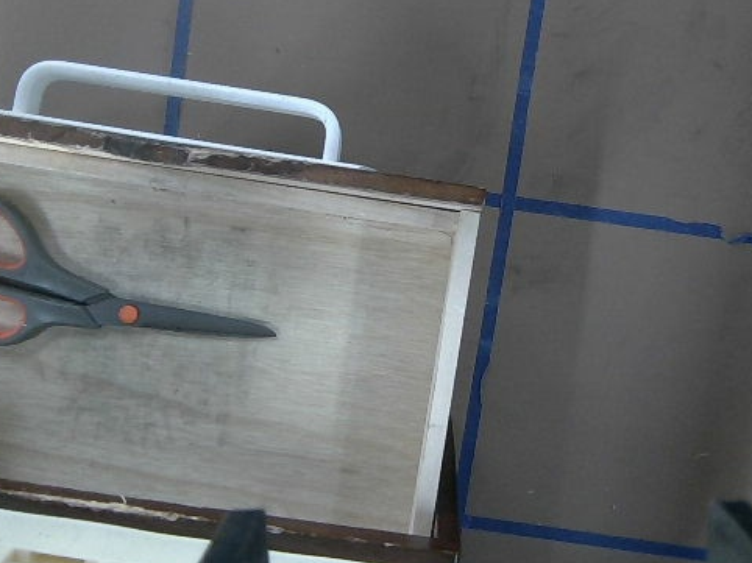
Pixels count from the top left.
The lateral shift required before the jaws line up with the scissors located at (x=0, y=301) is 9.9 inches to the left.
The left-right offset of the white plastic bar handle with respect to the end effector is 8.3 inches to the left.
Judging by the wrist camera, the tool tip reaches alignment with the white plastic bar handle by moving up.
